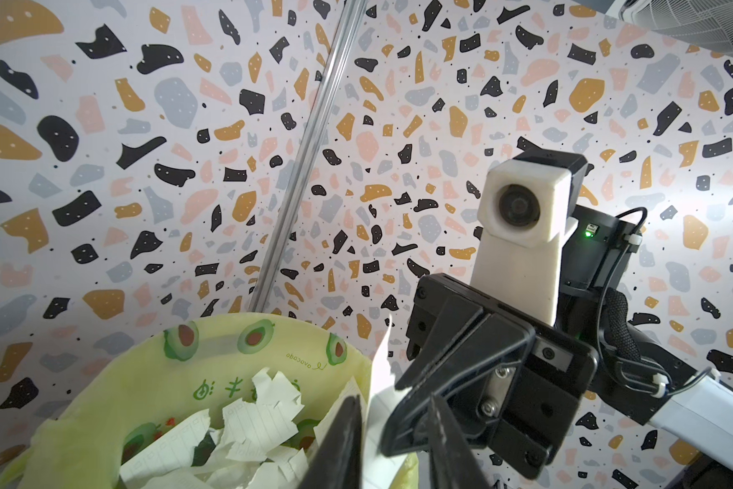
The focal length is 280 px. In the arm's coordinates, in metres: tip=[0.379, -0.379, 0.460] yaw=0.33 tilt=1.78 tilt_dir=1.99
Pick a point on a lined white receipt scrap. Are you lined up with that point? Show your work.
Lined white receipt scrap: pixel (168, 454)
Spot straight below the gripper: (388, 427)
Gap right in the picture ≈ -0.138 m
Gap up in the picture ≈ 0.138 m, ignoring height (the point only appears below the landing spot because of the viewpoint)
Picture right, in the arm's axes = (cos(yaw), sin(yaw)) = (cos(0.33), sin(0.33)) = (0.946, 0.324)
Picture up, in the arm's axes = (-sin(yaw), cos(yaw)) = (-0.324, 0.946)
Move = gap right * picture right + gap up * picture up = -0.138 * (0.946, 0.324) + 0.138 * (-0.324, 0.946) = (-0.175, 0.086) m
Target = tip + move = (0.379, -0.379) + (-0.175, 0.086) = (0.204, -0.293) m
Distance to move = sqrt((-0.175)^2 + 0.086^2) = 0.195 m
Lined up (within 0.02 m)? 0.195 >= 0.02, so no
